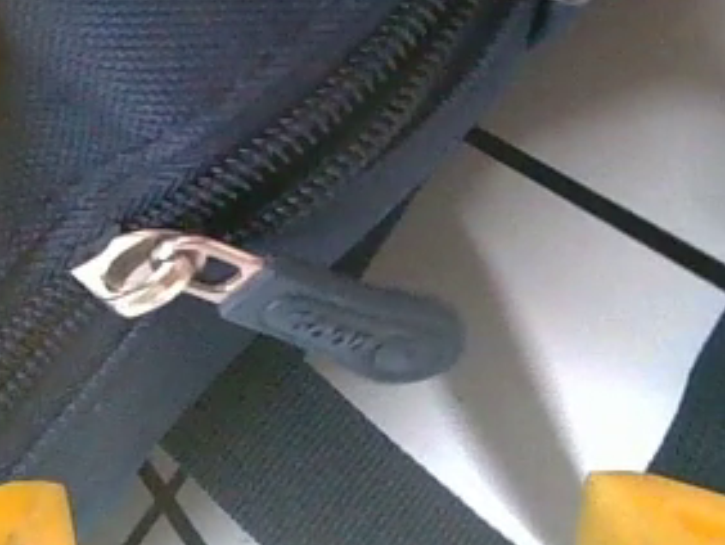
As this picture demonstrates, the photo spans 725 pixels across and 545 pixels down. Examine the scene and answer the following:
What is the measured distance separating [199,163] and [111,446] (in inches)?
1.90

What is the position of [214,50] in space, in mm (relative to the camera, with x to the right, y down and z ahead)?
(-13, -20, 90)

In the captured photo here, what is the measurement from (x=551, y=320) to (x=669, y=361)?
0.074ft

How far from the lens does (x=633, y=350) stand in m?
0.171

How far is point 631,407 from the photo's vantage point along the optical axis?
0.550 ft

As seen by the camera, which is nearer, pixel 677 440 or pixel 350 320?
pixel 350 320

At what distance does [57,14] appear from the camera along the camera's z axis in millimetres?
86

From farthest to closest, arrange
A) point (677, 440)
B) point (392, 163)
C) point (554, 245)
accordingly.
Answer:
point (554, 245), point (677, 440), point (392, 163)

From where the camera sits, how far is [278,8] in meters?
0.090

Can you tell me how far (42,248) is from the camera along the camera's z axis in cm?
9.7

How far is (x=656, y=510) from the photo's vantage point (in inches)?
3.31

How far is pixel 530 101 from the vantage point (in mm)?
201

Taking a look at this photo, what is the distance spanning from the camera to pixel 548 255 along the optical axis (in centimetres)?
18.6

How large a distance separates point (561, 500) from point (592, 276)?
38mm

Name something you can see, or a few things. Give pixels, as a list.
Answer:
- black strap (407,518)

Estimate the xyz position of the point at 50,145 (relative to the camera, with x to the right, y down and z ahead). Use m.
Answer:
(-0.029, -0.012, 0.092)

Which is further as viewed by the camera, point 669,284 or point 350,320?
point 669,284

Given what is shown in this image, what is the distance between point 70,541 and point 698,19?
145 mm
